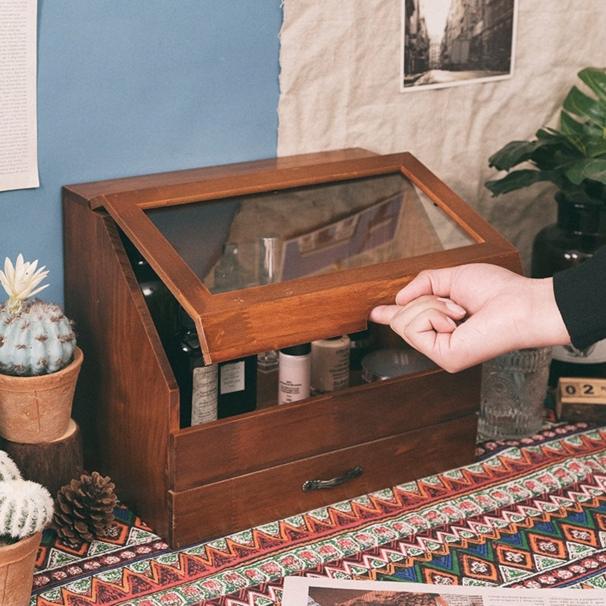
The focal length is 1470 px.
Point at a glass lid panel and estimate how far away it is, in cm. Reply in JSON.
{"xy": [305, 230], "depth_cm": 118.9}
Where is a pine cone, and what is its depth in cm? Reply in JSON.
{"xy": [84, 508], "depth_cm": 111.1}
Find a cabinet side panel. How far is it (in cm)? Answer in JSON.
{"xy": [117, 368], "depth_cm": 114.1}
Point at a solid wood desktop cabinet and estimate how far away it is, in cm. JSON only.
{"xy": [256, 323], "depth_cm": 107.3}
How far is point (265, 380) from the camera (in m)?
1.250
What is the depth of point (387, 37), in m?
1.318
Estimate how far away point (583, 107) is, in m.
1.372
